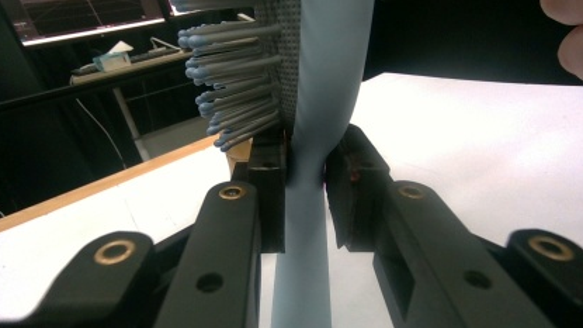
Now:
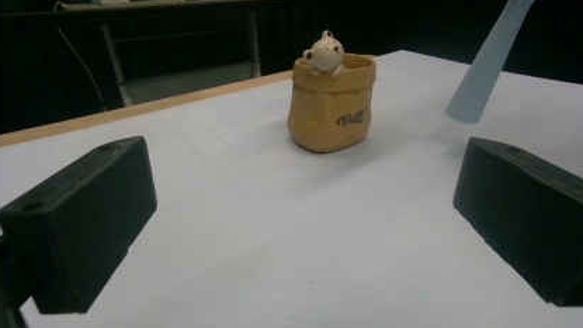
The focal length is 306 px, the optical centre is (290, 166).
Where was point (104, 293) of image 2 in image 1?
out of view
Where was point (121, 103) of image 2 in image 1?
[139, 157]
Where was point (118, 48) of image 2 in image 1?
[132, 106]
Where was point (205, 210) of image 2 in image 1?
hidden
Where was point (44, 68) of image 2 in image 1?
[66, 136]
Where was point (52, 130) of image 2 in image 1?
[24, 215]
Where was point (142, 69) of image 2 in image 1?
[156, 122]
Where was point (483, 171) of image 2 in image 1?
on the gripper
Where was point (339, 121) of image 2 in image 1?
hidden
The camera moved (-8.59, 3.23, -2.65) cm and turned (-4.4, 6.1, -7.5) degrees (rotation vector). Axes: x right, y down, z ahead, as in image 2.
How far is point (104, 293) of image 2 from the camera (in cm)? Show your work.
In image 1: out of view, so can't triangulate
Depth by eye ≈ 16.7 cm
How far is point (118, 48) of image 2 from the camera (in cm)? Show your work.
In image 1: (132, 106)
Lens distortion: small
With the camera's turn undone = (132, 106) rotated by (4.4, -6.1, 7.5) degrees = (96, 52)
Disparity in x = 96 - 118 = -22 px
Pixels from centre = 96 - 290 = -194 px
Depth = (focal length * move right - pixels from centre * move ahead) / disparity = (306 * (-8.59) - (-194) * (-2.65)) / (-22) = (-2628.54 - 514.1) / (-22) = -3142.64 / (-22) = 142.8 cm
